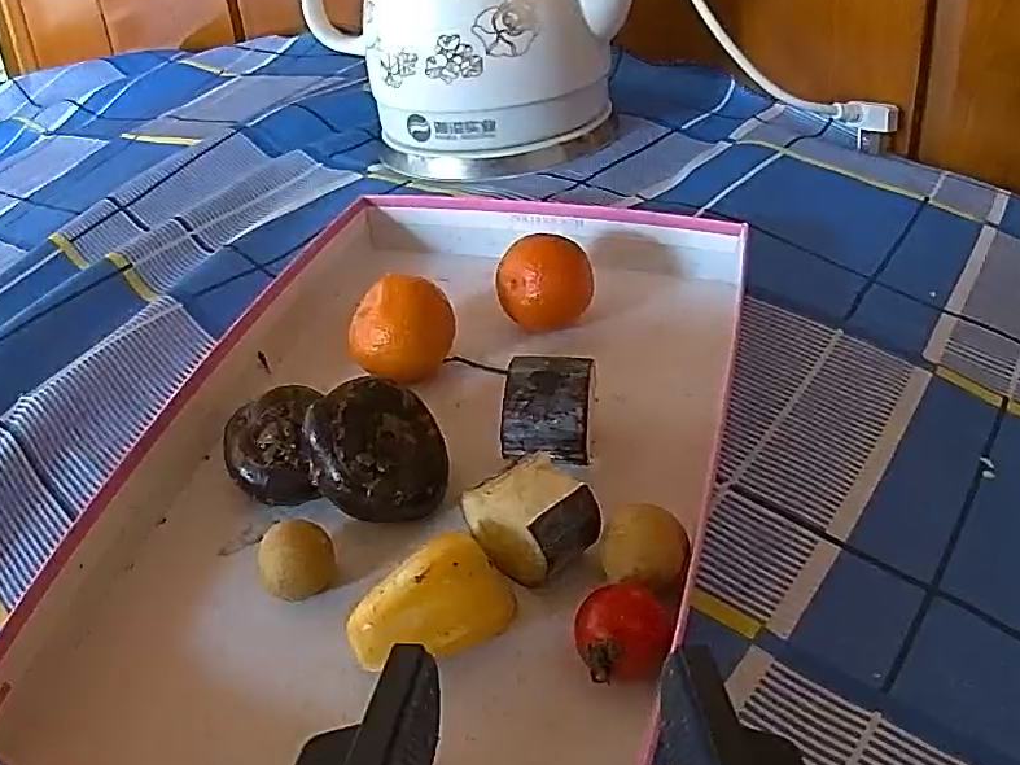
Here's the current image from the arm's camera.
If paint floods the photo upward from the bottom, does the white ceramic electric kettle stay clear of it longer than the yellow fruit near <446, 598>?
Yes

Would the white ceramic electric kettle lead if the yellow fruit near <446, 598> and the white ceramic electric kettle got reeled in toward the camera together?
No

